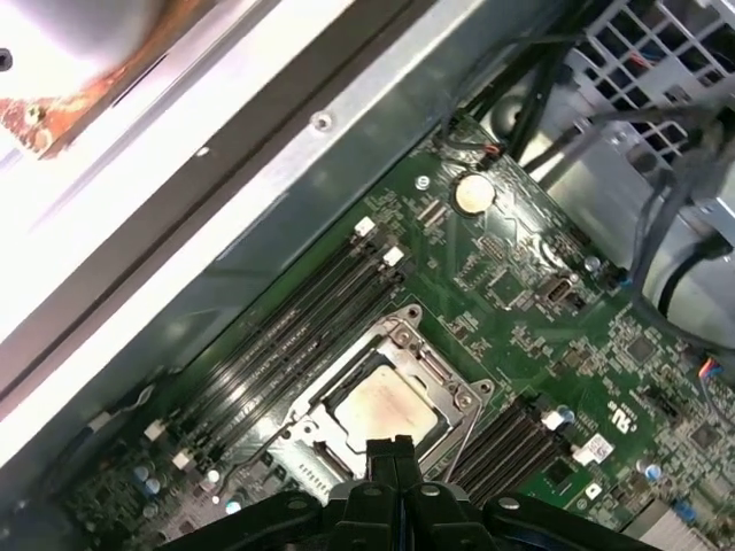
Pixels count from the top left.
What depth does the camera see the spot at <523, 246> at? 9.6 inches
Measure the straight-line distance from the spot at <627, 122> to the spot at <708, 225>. 2.9 inches
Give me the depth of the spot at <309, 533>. 4.1 inches
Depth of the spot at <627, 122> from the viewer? 9.8 inches
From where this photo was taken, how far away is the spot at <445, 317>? 9.6 inches
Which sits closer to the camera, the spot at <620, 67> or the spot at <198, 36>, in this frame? The spot at <620, 67>
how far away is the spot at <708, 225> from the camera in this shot 10.0 inches
